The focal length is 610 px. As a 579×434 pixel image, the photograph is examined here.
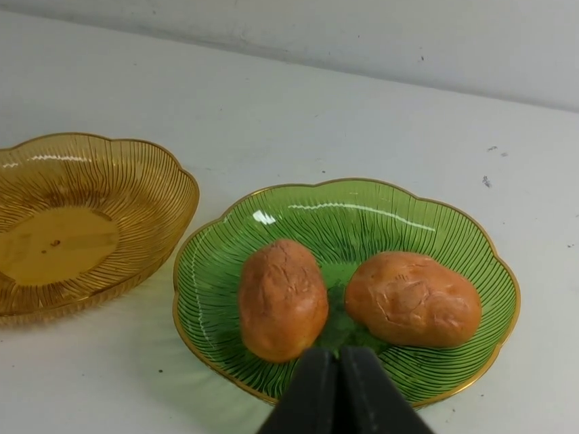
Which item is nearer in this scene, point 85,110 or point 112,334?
point 112,334

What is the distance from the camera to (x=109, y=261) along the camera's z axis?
19.92 inches

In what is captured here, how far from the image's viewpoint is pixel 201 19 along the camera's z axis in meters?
0.863

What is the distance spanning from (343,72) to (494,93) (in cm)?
19.7

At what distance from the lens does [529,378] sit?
0.406m

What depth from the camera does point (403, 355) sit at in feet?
1.353

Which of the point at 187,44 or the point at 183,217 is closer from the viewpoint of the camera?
the point at 183,217

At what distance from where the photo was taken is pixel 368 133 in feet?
2.230

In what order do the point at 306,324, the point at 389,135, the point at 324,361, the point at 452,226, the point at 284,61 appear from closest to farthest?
the point at 324,361 < the point at 306,324 < the point at 452,226 < the point at 389,135 < the point at 284,61

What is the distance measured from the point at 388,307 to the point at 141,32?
68.3 centimetres

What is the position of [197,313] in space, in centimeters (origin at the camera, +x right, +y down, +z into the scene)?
(-6.4, 6.7, 42.8)

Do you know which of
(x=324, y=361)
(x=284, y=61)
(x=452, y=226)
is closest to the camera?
(x=324, y=361)

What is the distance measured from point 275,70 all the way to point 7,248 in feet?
1.410

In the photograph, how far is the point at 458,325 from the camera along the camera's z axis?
389 millimetres

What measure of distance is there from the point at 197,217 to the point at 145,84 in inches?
11.66

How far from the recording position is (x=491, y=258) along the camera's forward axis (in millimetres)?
449

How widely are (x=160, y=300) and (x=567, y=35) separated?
523mm

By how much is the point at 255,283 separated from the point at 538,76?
487 millimetres

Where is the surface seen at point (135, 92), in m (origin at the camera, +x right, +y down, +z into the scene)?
(-0.187, -0.152, 0.765)

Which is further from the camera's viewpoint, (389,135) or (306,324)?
(389,135)

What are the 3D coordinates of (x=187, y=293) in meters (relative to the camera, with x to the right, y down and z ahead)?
(-0.072, 0.054, 0.434)

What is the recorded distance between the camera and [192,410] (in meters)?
0.390

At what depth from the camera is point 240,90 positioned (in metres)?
0.770
